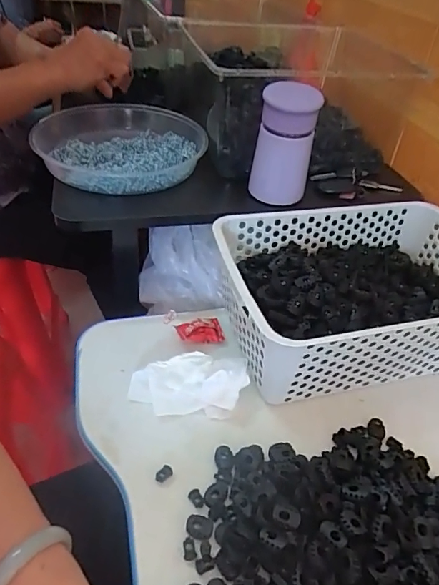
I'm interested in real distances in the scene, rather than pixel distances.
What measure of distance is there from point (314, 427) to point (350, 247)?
0.265 meters

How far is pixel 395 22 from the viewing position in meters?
0.764

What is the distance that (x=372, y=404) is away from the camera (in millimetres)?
468

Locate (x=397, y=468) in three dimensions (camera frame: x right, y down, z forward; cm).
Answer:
(15.6, 15.3, 38.5)

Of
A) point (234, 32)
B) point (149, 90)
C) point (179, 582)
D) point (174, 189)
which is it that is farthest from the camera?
point (234, 32)

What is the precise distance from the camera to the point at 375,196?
632mm

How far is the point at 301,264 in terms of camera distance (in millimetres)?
502

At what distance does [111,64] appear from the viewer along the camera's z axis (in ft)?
2.241

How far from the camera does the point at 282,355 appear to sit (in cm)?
39.9

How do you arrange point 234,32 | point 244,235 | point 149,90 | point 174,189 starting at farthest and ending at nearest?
point 234,32, point 149,90, point 174,189, point 244,235

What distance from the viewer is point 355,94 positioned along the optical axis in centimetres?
72.4

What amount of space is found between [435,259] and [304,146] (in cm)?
23.3

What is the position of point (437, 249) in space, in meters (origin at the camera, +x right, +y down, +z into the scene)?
(0.289, -0.057, 0.586)

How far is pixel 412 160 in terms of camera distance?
69.1 cm

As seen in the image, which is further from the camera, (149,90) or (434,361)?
(149,90)

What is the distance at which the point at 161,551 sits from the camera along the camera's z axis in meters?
0.347

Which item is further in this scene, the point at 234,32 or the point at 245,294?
the point at 234,32

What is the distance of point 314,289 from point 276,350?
3.75 inches

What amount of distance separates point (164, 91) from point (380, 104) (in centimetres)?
42.5

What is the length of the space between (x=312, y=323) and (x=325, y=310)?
19 millimetres

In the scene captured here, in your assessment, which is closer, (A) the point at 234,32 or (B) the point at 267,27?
(B) the point at 267,27

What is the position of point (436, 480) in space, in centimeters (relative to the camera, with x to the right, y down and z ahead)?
(19.8, 17.2, 40.2)

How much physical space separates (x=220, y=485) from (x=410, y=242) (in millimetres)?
420
